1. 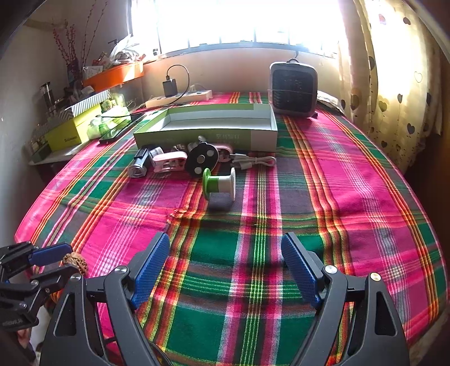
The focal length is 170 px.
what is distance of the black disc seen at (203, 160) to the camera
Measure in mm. 204 millimeters
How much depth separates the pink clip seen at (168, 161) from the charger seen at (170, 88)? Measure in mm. 317 millimeters
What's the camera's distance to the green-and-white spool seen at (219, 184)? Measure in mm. 168 millimeters
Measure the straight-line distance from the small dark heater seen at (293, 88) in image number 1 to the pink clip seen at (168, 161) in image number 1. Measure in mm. 310 millimeters
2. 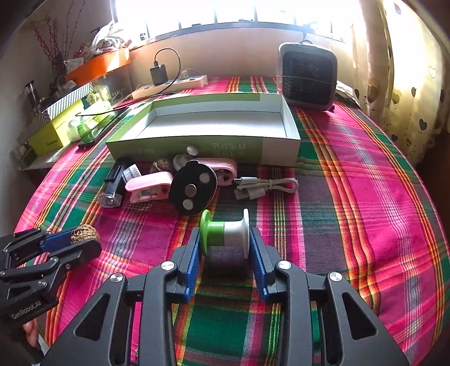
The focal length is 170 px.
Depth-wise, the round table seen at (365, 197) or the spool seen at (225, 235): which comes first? the spool
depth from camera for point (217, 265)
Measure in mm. 116 millimeters
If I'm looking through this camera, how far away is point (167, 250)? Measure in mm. 126 millimeters
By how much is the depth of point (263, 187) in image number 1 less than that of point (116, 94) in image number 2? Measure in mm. 314 millimeters
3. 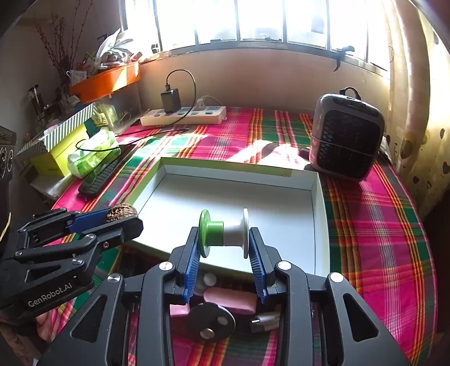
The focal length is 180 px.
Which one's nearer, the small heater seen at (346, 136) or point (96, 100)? the small heater seen at (346, 136)
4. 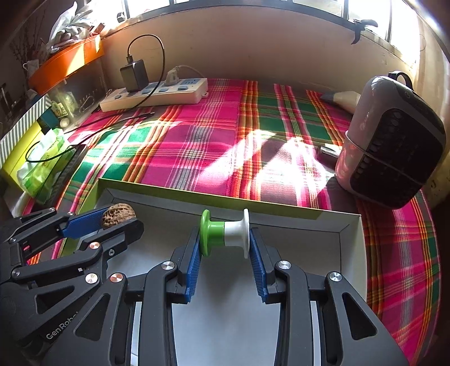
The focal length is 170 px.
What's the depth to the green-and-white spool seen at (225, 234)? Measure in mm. 103 millimeters
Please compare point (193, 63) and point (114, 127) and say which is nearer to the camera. point (114, 127)
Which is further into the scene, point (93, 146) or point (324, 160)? point (93, 146)
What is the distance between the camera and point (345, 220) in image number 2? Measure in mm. 127 millimeters
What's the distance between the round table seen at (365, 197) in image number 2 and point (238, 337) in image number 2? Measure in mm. 177 millimeters
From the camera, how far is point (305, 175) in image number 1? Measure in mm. 202 millimeters
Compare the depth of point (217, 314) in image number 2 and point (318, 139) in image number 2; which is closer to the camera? point (217, 314) in image number 2
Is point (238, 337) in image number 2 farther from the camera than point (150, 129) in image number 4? no
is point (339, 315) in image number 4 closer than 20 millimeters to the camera no
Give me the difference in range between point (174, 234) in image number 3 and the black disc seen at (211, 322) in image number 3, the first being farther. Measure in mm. 91 millimeters
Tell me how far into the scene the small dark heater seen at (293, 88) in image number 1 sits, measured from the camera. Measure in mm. 317 millimeters
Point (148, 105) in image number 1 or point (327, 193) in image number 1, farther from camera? point (148, 105) in image number 1
